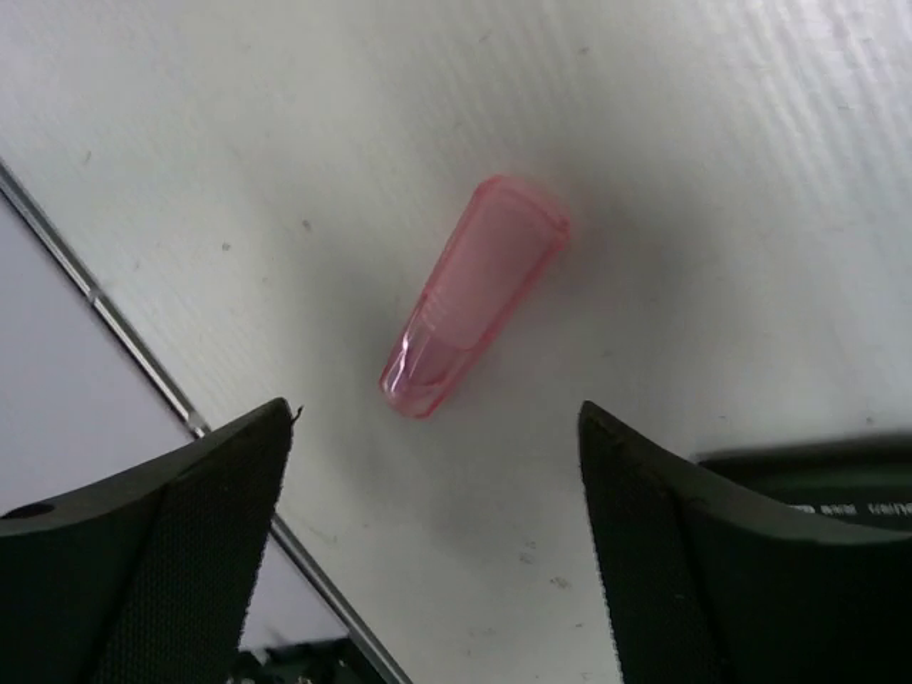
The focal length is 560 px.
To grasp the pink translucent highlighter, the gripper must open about 2.5 cm.
